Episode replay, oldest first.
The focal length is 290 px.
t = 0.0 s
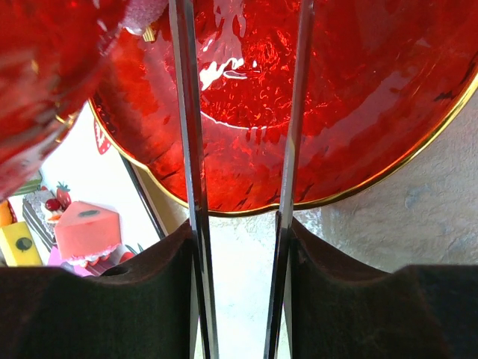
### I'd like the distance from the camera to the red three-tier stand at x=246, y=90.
15.9 cm

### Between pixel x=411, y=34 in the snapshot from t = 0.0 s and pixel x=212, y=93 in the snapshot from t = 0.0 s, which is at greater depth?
pixel x=212, y=93 in the snapshot from t = 0.0 s

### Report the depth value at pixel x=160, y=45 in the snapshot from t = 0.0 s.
18.6 cm

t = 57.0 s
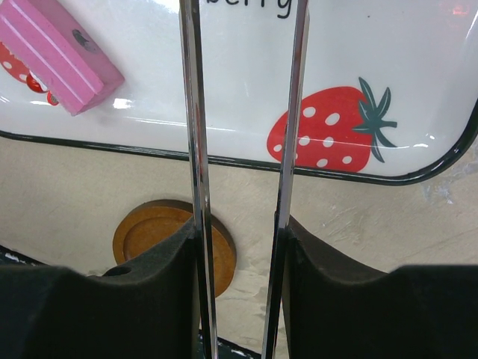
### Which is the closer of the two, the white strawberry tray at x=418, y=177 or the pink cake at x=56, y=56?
the pink cake

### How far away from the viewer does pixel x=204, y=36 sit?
18.3 cm

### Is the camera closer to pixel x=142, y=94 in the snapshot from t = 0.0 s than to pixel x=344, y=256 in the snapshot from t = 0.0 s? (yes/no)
no

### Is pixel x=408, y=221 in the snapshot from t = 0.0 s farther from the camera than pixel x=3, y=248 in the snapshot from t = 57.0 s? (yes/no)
no

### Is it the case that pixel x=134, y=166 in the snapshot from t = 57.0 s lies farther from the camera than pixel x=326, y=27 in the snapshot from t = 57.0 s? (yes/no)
yes

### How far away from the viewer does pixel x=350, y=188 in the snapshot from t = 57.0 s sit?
22.3 cm

